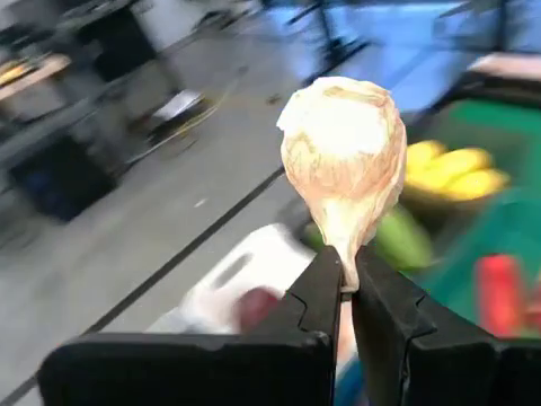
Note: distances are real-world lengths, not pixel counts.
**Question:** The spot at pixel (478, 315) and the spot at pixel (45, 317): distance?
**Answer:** approx. 6.9 ft

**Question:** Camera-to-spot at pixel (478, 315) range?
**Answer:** approx. 1.2 ft

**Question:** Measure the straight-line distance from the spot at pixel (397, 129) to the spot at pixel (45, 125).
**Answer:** approx. 9.5 ft

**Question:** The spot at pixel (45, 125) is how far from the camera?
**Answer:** approx. 8.3 ft

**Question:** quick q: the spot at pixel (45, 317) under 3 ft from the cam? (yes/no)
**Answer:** no

